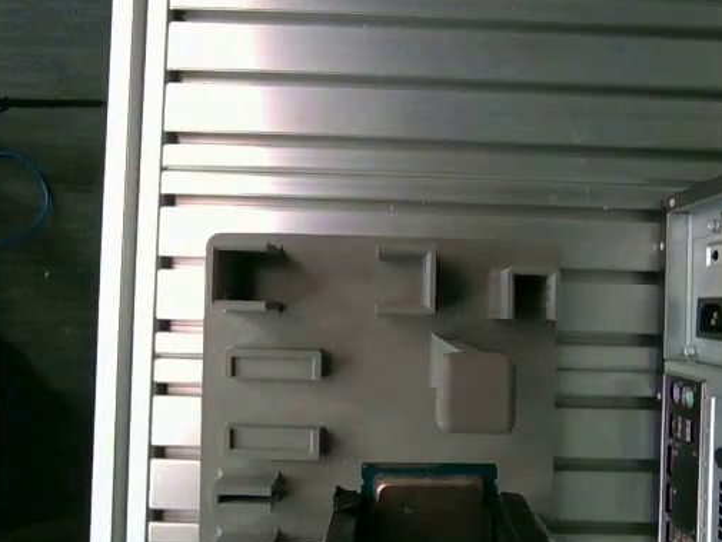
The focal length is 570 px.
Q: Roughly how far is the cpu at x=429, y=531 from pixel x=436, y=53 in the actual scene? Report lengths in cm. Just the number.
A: 30.3
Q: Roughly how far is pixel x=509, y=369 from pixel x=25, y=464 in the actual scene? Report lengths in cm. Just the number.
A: 133.9
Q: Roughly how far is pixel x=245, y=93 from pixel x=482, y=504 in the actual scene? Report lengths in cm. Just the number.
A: 30.3
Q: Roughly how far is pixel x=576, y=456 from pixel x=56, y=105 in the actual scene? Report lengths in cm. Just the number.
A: 129.0
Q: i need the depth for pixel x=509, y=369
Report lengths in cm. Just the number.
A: 20.7
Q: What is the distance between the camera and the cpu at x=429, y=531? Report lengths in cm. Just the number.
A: 14.7
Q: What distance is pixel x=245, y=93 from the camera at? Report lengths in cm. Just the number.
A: 37.0
